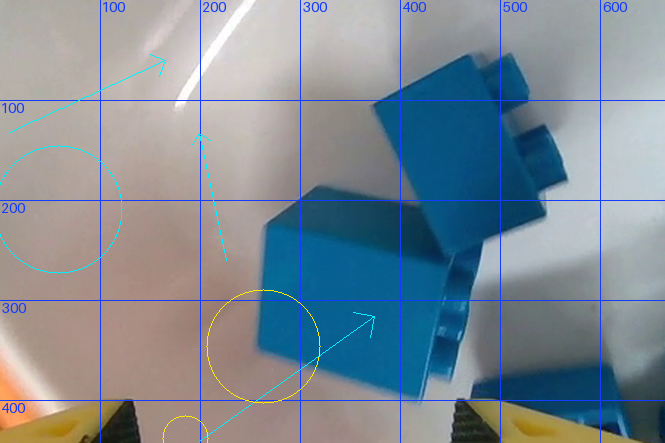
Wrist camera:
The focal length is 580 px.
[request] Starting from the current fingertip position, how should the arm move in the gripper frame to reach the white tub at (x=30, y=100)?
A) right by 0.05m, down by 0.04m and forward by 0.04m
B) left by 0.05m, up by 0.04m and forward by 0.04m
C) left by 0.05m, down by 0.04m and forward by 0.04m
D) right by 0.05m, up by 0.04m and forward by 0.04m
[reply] B) left by 0.05m, up by 0.04m and forward by 0.04m
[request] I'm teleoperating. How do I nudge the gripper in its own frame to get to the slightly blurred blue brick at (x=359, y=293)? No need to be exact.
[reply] right by 0.01m, up by 0.01m and forward by 0.03m
